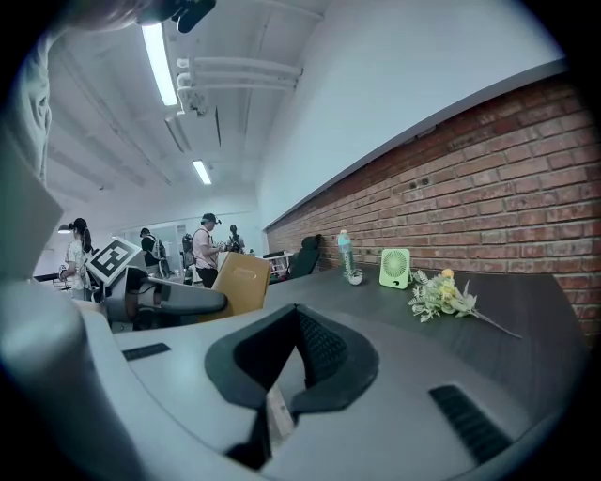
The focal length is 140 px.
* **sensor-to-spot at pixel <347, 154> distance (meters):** 0.83
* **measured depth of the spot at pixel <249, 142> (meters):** 2.61
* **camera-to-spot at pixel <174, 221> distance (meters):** 3.73
